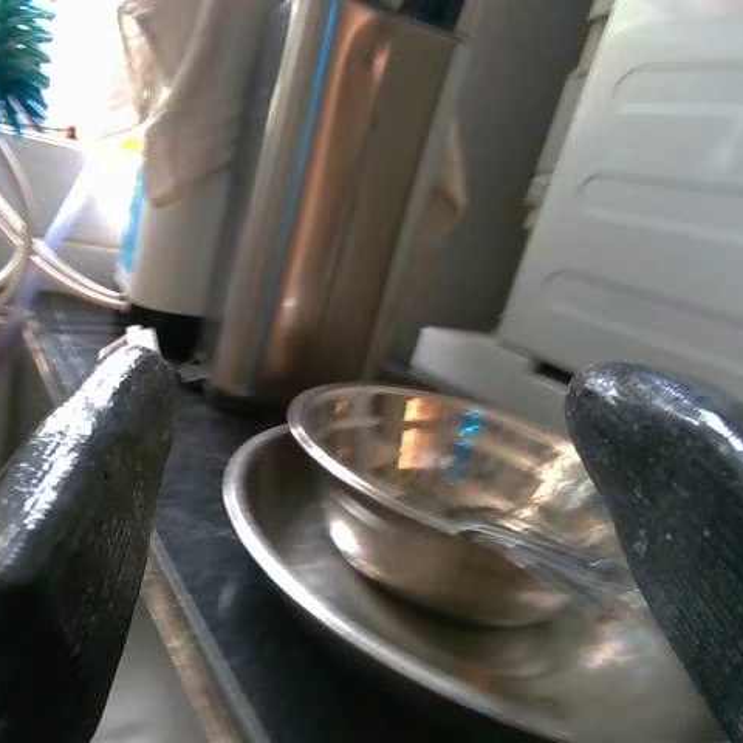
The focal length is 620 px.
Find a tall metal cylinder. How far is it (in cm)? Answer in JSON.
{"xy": [347, 132], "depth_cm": 34.6}
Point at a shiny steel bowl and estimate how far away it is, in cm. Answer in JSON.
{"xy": [415, 460], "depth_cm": 27.9}
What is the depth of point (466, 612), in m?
0.212
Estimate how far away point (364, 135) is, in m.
0.349
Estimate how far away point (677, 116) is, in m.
0.468
